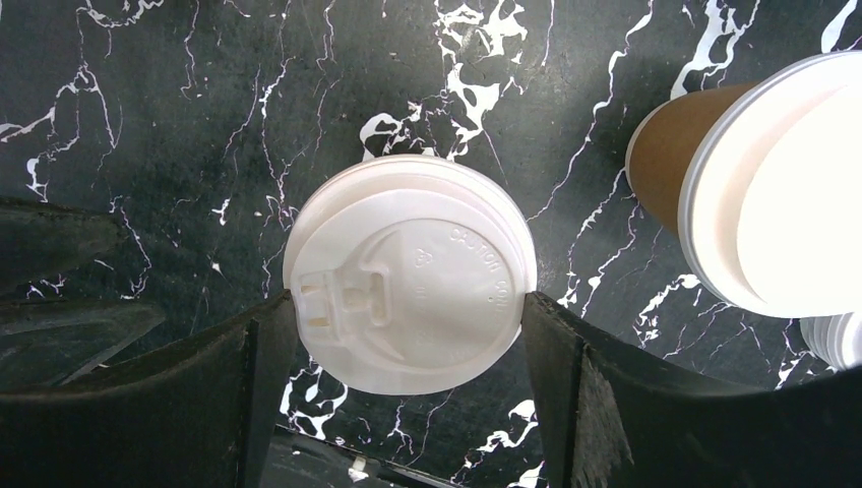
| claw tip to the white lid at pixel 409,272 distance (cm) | 1.4 |
